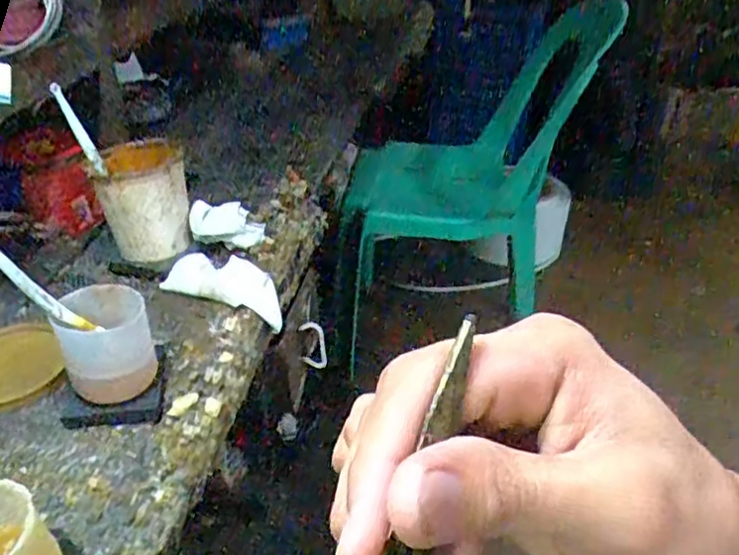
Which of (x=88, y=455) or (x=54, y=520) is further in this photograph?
(x=88, y=455)

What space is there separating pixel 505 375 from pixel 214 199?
0.687 m

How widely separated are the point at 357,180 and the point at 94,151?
0.272 metres

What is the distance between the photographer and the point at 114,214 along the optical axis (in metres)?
0.627

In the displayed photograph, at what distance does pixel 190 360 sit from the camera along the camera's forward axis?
53.4 cm

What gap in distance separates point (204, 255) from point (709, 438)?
1.361 meters

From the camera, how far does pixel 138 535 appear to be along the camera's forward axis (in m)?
0.406

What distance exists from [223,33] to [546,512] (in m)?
0.606

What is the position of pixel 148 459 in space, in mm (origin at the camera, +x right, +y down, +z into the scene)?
(-155, 127, 449)

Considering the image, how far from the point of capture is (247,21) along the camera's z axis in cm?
61.1

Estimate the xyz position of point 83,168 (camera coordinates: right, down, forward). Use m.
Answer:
(-0.276, -0.105, 0.618)

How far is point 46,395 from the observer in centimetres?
49.5

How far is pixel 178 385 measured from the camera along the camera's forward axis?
505 mm

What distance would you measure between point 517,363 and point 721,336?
1461mm

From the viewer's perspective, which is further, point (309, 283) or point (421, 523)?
point (309, 283)

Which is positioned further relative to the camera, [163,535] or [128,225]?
[128,225]

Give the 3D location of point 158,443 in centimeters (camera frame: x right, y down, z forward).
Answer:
(-15.1, 11.9, 45.8)

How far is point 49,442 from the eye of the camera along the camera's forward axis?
0.465m

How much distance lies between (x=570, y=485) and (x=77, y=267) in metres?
0.626

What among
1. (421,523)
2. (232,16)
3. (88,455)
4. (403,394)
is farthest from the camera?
(232,16)

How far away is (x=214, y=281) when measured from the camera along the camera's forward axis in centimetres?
60.3

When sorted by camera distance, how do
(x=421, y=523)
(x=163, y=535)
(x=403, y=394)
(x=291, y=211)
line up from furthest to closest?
(x=291, y=211) → (x=163, y=535) → (x=403, y=394) → (x=421, y=523)

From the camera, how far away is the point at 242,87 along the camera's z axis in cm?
68.2
